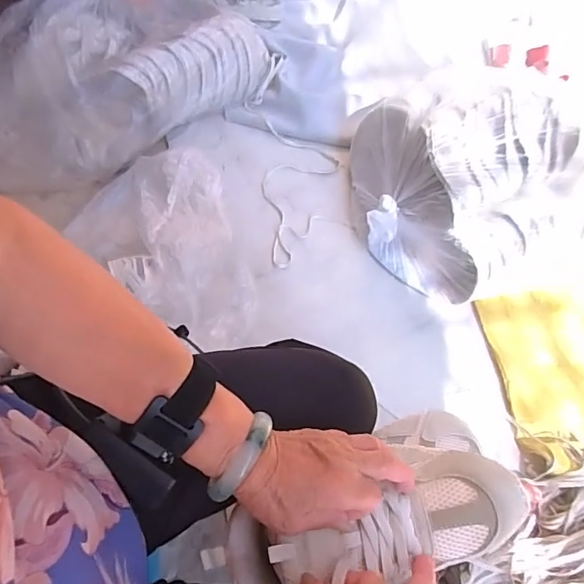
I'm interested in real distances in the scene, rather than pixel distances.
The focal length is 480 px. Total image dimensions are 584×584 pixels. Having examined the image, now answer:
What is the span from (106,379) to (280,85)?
956 millimetres

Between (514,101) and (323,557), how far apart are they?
842 mm

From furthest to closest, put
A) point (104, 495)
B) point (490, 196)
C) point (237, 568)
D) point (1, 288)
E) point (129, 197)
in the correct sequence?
1. point (129, 197)
2. point (490, 196)
3. point (237, 568)
4. point (104, 495)
5. point (1, 288)

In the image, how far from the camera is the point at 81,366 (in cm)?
27.3

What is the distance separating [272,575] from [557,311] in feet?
2.586

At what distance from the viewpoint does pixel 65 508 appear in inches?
10.78

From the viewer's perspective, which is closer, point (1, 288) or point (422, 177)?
point (1, 288)

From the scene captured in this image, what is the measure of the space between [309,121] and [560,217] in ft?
1.758

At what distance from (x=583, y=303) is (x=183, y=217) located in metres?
0.792

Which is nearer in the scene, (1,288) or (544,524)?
(1,288)

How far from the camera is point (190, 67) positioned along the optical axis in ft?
3.165

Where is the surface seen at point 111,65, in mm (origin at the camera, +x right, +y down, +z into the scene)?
(-341, -423, 929)

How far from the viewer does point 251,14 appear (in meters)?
1.185

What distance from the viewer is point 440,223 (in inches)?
33.03

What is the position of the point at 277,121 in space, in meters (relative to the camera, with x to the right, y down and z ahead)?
(-0.034, -0.369, 1.081)

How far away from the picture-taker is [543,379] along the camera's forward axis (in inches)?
34.57

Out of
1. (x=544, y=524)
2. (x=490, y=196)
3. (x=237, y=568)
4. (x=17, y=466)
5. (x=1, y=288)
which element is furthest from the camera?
(x=490, y=196)

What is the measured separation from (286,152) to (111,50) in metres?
0.412

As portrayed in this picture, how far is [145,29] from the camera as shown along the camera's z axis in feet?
3.370

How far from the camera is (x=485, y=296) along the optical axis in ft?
2.989

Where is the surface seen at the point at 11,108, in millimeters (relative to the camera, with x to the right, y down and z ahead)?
(-569, -370, 986)

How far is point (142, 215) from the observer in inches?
32.68

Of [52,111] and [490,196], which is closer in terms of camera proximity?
[490,196]
